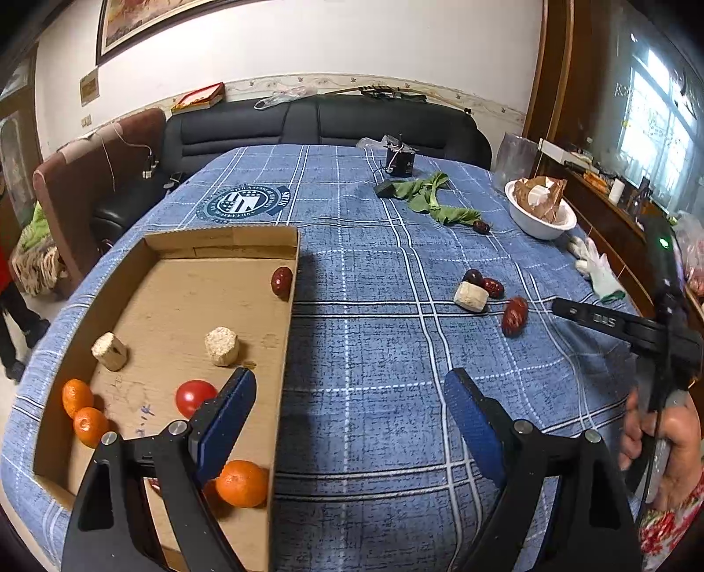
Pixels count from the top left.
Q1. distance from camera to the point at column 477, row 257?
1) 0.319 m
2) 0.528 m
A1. 1

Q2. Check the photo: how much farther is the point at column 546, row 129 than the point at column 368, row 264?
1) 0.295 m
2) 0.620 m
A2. 2

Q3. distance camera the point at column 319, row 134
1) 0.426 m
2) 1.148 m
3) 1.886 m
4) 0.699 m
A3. 2

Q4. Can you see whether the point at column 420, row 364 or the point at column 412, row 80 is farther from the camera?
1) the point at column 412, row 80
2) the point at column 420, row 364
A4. 1

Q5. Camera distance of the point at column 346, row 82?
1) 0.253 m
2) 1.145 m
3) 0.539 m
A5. 2

